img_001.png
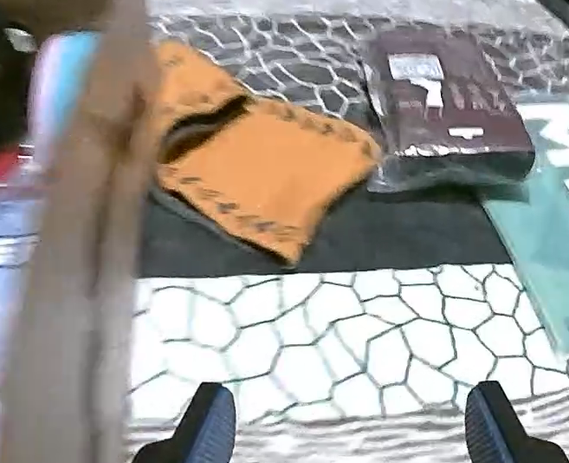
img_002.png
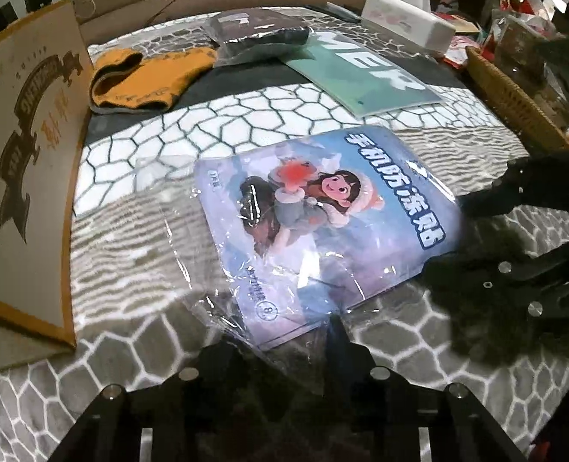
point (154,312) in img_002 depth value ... 0.13 m
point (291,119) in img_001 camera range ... 0.40 m
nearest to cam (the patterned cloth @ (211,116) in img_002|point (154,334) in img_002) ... point (154,334) in img_002
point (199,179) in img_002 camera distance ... 0.15 m
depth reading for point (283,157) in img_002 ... 0.15 m
